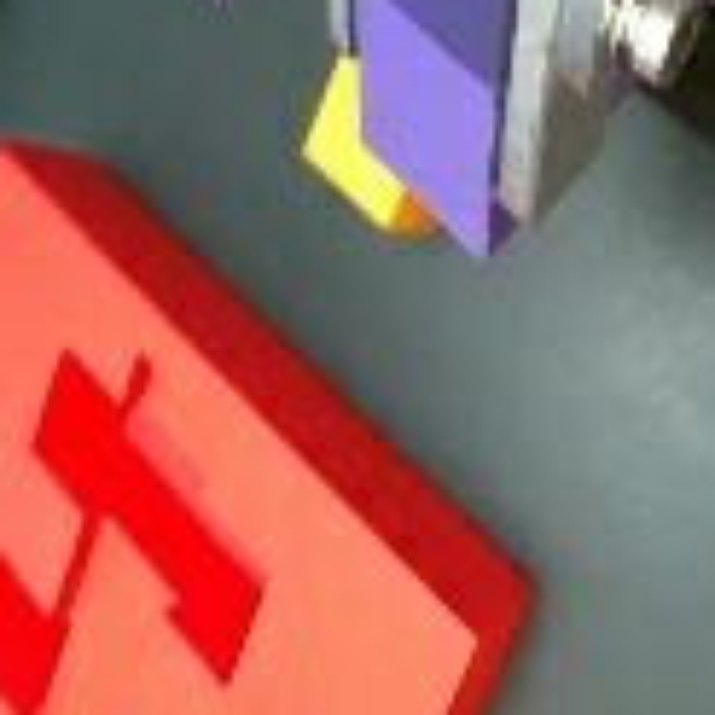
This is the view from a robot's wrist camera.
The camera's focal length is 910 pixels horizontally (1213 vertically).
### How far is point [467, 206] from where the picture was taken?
0.148 metres

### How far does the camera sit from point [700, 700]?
0.276 metres

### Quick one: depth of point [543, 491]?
0.298 metres

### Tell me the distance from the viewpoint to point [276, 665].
0.289 metres

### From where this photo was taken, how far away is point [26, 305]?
0.339 metres

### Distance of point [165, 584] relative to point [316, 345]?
0.082 metres

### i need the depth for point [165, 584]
0.323 metres

